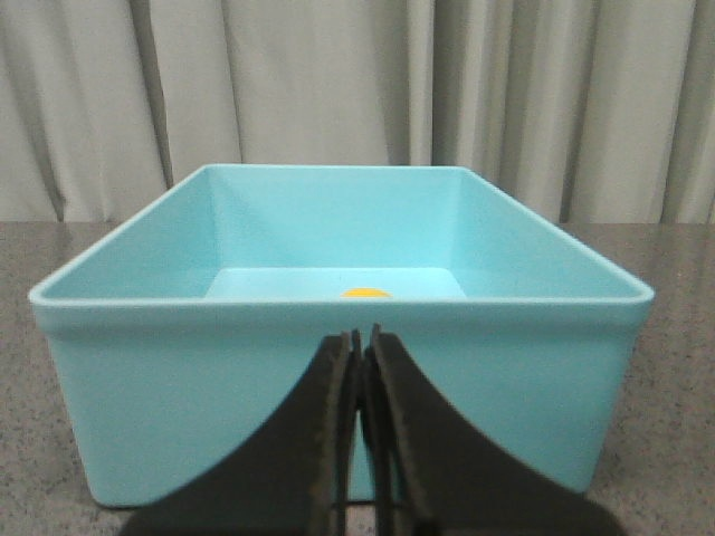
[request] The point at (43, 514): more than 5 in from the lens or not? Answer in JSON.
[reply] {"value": true}
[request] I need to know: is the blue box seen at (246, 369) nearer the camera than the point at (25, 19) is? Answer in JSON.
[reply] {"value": true}
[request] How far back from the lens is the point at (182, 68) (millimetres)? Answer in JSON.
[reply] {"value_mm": 630}
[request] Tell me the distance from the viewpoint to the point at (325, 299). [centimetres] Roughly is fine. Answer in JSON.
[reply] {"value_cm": 20}
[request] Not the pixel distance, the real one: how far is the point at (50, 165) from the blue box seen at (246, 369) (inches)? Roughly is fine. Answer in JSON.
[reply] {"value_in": 23}
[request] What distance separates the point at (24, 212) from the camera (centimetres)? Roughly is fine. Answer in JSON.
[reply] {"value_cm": 68}
